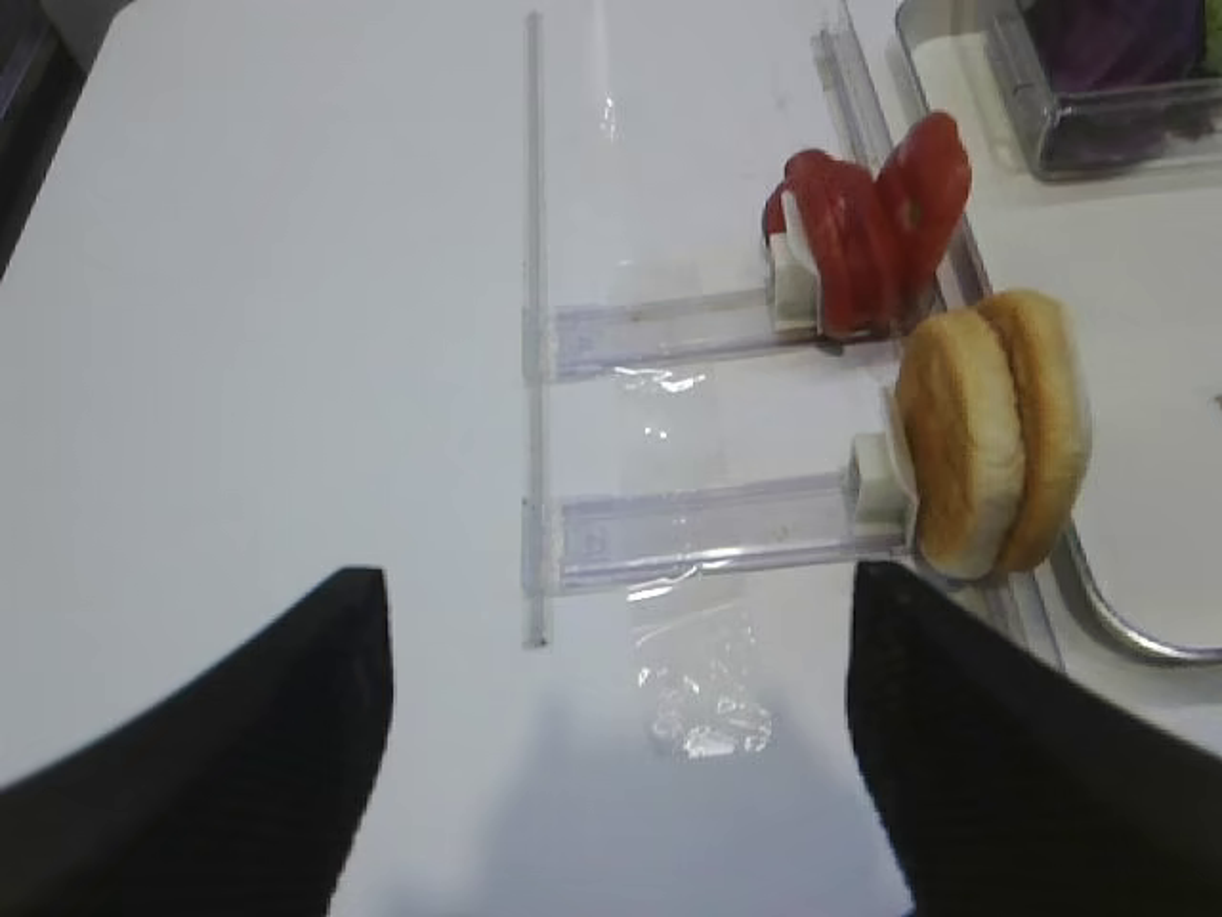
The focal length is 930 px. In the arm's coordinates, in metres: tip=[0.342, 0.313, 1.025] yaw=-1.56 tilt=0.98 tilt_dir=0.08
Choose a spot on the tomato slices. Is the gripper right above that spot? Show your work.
Tomato slices: pixel (871, 209)
Spot straight below the gripper: (683, 891)
Offset right in the picture ~ 0.091 m
Offset up in the picture ~ 0.239 m
Picture right, in the arm's axes = (cos(yaw), sin(yaw)) = (cos(-1.56), sin(-1.56)) = (0.011, -1.000)
Picture up, in the arm's axes = (-sin(yaw), cos(yaw)) = (1.000, 0.011)
Move = offset right * picture right + offset up * picture up = 0.091 * (0.011, -1.000) + 0.239 * (1.000, 0.011) = (0.240, -0.088) m
New position = tip + move = (0.342, 0.313) + (0.240, -0.088) = (0.582, 0.225) m
Length of the move = sqrt(0.240**2 + (-0.088)**2) = 0.256 m
Lined up (within 0.02 m)? 0.256 >= 0.02, so no
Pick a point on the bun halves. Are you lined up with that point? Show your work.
Bun halves: pixel (993, 459)
Spot straight below the gripper: (683, 891)
Offset right in the picture ~ 0.102 m
Offset up in the picture ~ 0.104 m
Picture right, in the arm's axes = (cos(yaw), sin(yaw)) = (cos(-1.56), sin(-1.56)) = (0.011, -1.000)
Picture up, in the arm's axes = (-sin(yaw), cos(yaw)) = (1.000, 0.011)
Move = offset right * picture right + offset up * picture up = 0.102 * (0.011, -1.000) + 0.104 * (1.000, 0.011) = (0.105, -0.101) m
New position = tip + move = (0.342, 0.313) + (0.105, -0.101) = (0.447, 0.212) m
Length of the move = sqrt(0.105**2 + (-0.101)**2) = 0.146 m
Lined up (within 0.02 m)? 0.146 >= 0.02, so no
